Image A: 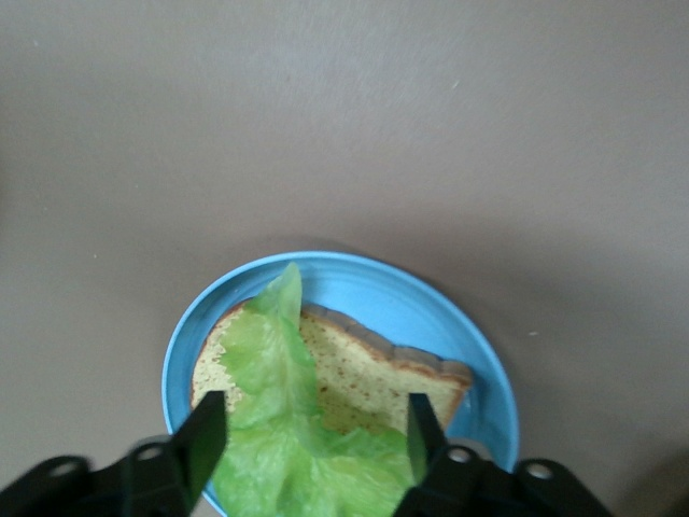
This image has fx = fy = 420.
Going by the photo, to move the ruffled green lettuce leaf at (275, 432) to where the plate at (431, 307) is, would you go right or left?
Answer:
right
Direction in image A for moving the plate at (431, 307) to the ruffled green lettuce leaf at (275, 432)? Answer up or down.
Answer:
down
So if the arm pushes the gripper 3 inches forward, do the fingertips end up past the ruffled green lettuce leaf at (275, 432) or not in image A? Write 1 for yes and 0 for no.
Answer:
1
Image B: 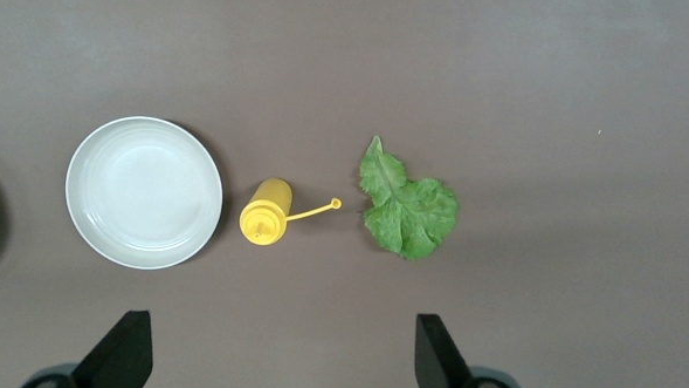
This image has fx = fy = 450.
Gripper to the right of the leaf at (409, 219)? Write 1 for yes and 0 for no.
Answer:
0
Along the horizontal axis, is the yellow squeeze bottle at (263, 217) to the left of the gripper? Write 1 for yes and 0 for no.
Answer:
1
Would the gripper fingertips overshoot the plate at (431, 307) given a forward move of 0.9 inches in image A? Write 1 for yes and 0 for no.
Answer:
0
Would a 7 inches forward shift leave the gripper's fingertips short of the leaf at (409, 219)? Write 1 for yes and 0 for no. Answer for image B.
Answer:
1
